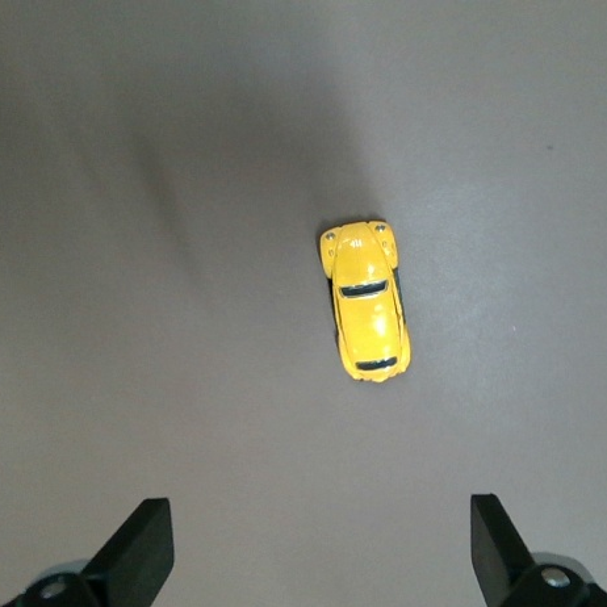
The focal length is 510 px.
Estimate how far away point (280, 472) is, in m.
0.364
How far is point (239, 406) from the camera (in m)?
0.351
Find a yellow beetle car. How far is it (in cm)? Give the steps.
Position in the image: (358, 250)
Edge pixels: (354, 224), (380, 381)
Apparent span = √((380 - 354)² + (381 - 224)²) = 159 px
Actual span ≈ 9.9 cm
Depth = focal length · actual span / apparent span = 510 · 9.9 / 159 = 31.8 cm
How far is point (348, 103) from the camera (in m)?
0.299
